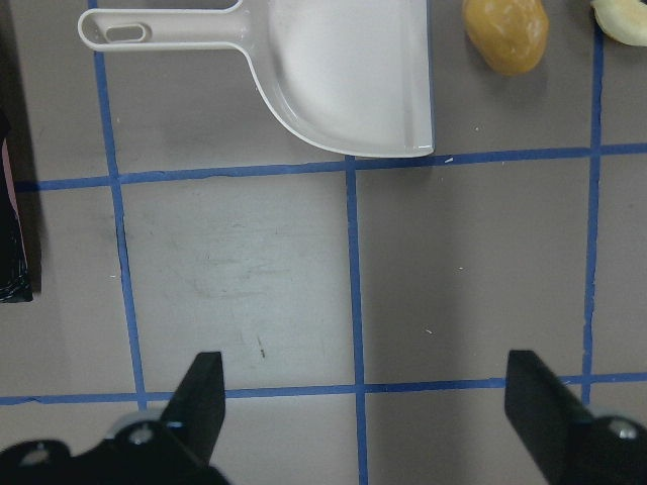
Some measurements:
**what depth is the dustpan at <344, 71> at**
45.4 centimeters

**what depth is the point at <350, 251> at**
48.2 centimeters

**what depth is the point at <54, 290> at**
49.8 centimeters

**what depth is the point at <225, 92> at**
46.2 centimeters

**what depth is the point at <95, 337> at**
50.4 centimeters

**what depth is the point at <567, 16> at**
44.5 centimeters

